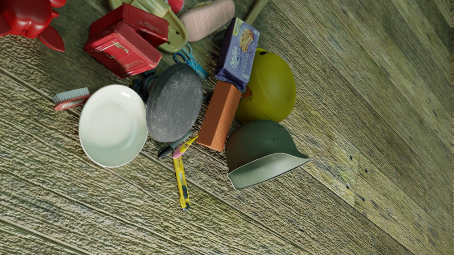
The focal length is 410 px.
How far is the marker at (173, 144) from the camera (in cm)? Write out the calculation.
Edge pixels: (157, 156), (193, 131)
Real span parallel to the image plane ≈ 11.2 cm
Span in the image = √((193 - 157)² + (156 - 131)²) = 44 px
Depth = focal length × real span / span in the image = 410 × 11.2 / 44 = 104.4 cm
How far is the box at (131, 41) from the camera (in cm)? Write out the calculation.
Edge pixels: (89, 28), (161, 57)
Real span parallel to the image plane ≈ 17.3 cm
Span in the image = √((161 - 89)² + (57 - 28)²) = 78 px
Depth = focal length × real span / span in the image = 410 × 17.3 / 78 = 90.9 cm
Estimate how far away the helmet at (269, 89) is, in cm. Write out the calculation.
Edge pixels: (266, 50), (243, 122)
Real span parallel to the image plane ≈ 22.3 cm
Span in the image = √((266 - 243)² + (122 - 50)²) = 76 px
Depth = focal length × real span / span in the image = 410 × 22.3 / 76 = 120.3 cm
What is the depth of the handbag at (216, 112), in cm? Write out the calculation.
Edge pixels: (230, 83), (208, 148)
Real span parallel to the image plane ≈ 18.3 cm
Span in the image = √((230 - 208)² + (148 - 83)²) = 69 px
Depth = focal length × real span / span in the image = 410 × 18.3 / 69 = 108.7 cm
